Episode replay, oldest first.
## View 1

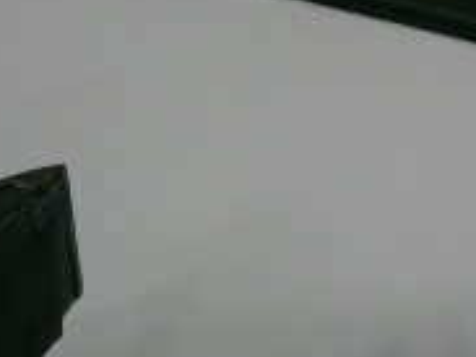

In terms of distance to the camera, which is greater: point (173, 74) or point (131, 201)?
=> Point (173, 74)
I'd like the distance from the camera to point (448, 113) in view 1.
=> 21.7 centimeters
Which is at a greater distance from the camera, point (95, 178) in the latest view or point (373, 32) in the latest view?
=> Point (373, 32) in the latest view
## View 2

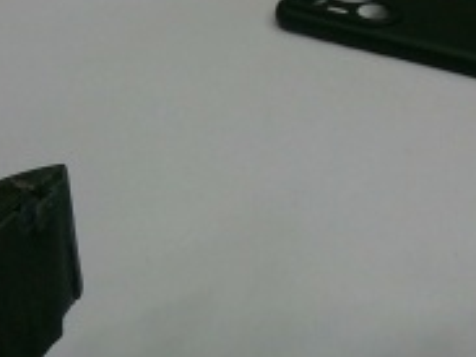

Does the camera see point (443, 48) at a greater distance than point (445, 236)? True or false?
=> True
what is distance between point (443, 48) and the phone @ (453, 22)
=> 2.5 centimeters
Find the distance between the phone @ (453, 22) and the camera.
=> 27.1 centimeters
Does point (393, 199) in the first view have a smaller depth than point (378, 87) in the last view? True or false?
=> True
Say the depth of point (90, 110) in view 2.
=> 25.4 centimeters
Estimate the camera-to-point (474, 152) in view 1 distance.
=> 20.1 centimeters
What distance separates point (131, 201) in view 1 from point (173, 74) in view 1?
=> 7.1 centimeters
